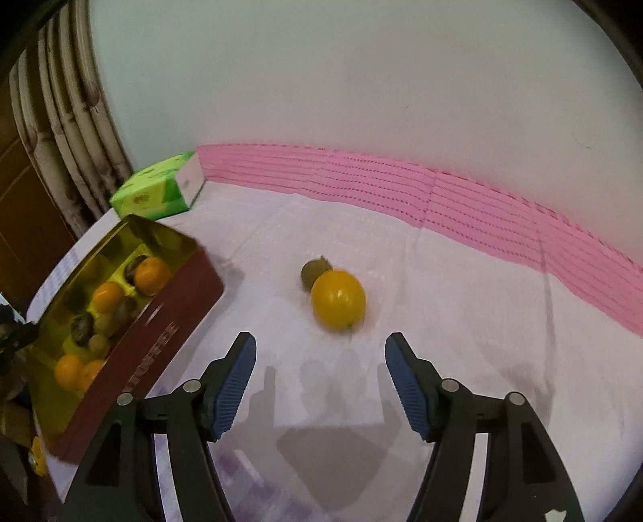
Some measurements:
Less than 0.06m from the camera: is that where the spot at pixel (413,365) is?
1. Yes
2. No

2

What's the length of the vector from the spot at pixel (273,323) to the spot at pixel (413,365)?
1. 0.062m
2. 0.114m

2

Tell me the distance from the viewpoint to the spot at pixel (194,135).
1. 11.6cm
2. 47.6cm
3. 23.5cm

2

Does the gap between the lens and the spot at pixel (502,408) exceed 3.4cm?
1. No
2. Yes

2

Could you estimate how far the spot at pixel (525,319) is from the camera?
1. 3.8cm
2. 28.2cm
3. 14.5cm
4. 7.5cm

3

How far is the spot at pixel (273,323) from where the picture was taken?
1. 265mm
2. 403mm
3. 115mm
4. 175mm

4

